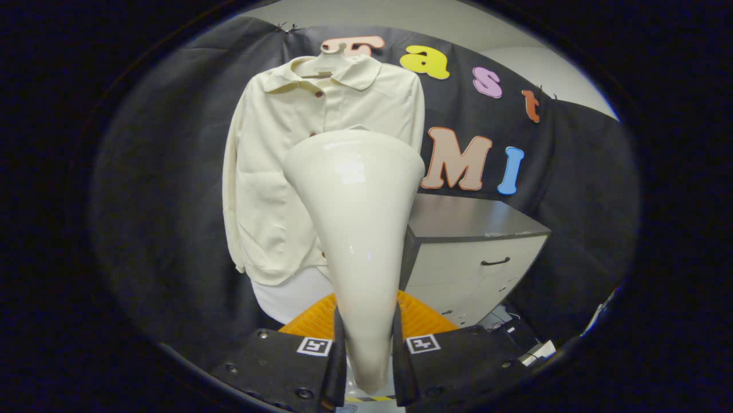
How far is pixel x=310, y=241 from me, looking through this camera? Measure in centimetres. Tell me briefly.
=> That's 34cm.
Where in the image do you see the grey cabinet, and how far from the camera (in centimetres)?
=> x=475, y=252, 37cm
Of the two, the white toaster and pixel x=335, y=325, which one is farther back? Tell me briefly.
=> No white toaster in view, so I can't say.
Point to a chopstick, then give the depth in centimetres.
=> I can't see the chopstick here.
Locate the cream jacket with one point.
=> x=274, y=172
